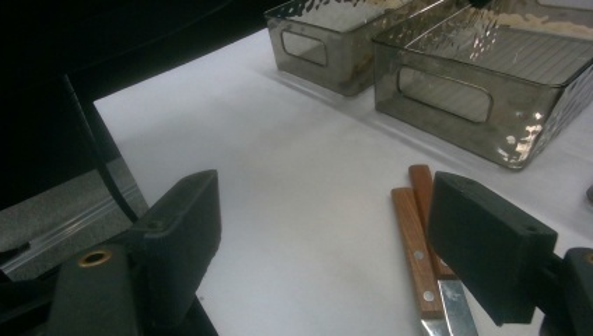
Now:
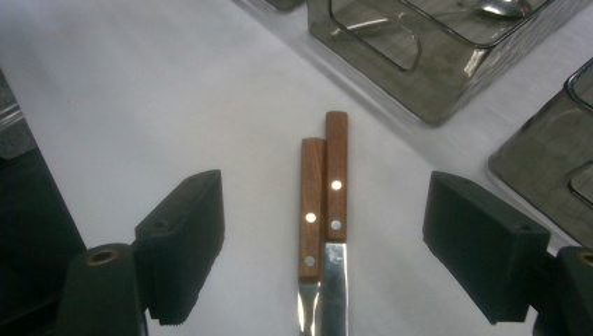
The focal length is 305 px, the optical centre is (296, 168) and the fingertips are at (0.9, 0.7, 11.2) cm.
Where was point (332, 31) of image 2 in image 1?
[401, 103]
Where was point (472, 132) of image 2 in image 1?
[557, 174]
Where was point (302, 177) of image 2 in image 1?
[399, 221]
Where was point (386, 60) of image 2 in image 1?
[458, 119]
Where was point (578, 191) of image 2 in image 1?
out of view
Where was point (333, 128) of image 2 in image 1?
[418, 178]
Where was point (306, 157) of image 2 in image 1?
[400, 203]
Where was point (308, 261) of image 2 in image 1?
[427, 296]
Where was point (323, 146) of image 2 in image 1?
[413, 193]
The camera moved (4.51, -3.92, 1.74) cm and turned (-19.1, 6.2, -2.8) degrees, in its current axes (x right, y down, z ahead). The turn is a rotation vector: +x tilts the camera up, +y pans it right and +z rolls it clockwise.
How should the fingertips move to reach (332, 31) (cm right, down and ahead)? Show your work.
Match in image 1: (401, 103)
Lens distortion: small
With the camera's turn undone = (401, 103) rotated by (19.1, -6.2, 2.8) degrees = (383, -6)
Parallax in x = 383 - 332 = 51 px
Pixels from centre = 383 - 296 = 87 px
Depth = (focal length * move right - pixels from centre * move ahead) / parallax = (305 * 4.51 - 87 * 1.74) / 51 = (1375.55 - 151.38) / 51 = 1224.17 / 51 = 24.0 cm
Right of the camera = (x - centre x) * depth / focal length = (332 - 296) * 24.0 / 305 = 2.8 cm
Down from the camera = (y - centre y) * depth / focal length = (31 - 168) * 24.0 / 305 = -10.8 cm
Offset = (right, down, depth) - fingertips = (2.8, -10.8, 24.0) - (0.9, 0.7, 11.2) = (1.9, -11.5, 12.8) cm
Between the fingers? no
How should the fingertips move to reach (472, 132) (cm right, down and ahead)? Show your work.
Match in image 1: (557, 174)
Lens distortion: small
With the camera's turn undone = (557, 174) rotated by (19.1, -6.2, 2.8) degrees = (515, 85)
Parallax in y = 85 - 132 = -47 px
Pixels from centre = 85 - 168 = -83 px
Depth = (focal length * move down - pixels from centre * move ahead) / parallax = (305 * (-3.92) - (-83) * 1.74) / (-47) = (-1195.6 - (-144.42)) / (-47) = -1051.18 / (-47) = 22.4 cm
Right of the camera = (x - centre x) * depth / focal length = (472 - 296) * 22.4 / 305 = 12.9 cm
Down from the camera = (y - centre y) * depth / focal length = (132 - 168) * 22.4 / 305 = -2.6 cm
Offset = (right, down, depth) - fingertips = (12.9, -2.6, 22.4) - (0.9, 0.7, 11.2) = (12.0, -3.3, 11.2) cm
Between the fingers? no
